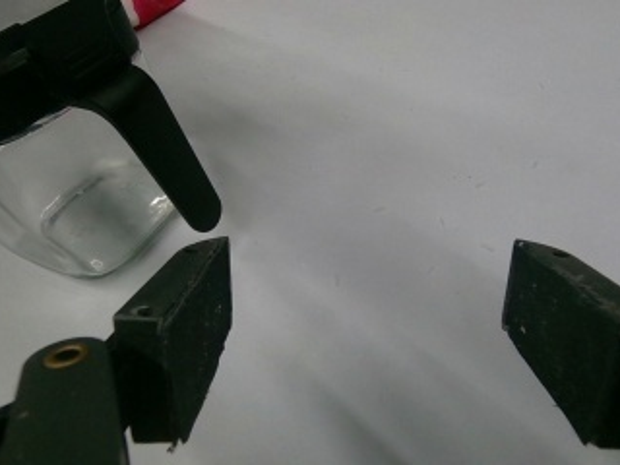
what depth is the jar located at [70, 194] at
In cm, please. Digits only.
14.8
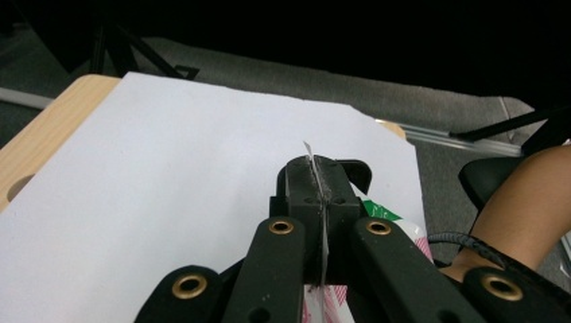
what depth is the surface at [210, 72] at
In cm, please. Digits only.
164.7
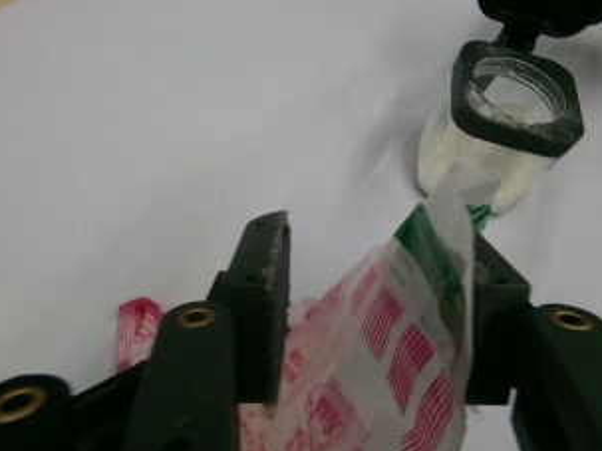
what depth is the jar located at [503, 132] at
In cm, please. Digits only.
23.0
